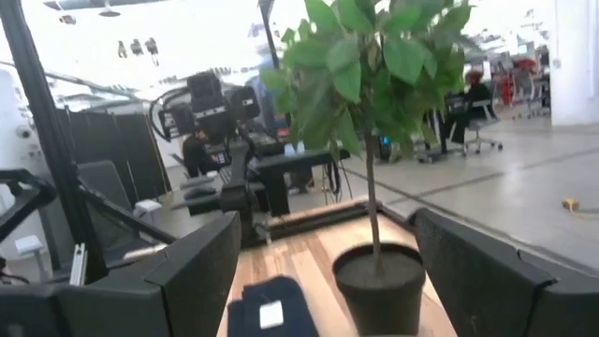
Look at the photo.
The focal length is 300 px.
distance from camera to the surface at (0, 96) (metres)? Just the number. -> 3.188
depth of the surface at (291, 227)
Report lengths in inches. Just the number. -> 32.5
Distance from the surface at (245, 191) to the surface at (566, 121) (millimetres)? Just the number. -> 5908
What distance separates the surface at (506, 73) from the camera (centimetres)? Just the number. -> 524.4
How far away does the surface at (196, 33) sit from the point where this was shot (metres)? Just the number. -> 4.290
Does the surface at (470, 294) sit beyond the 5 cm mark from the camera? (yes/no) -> Yes.
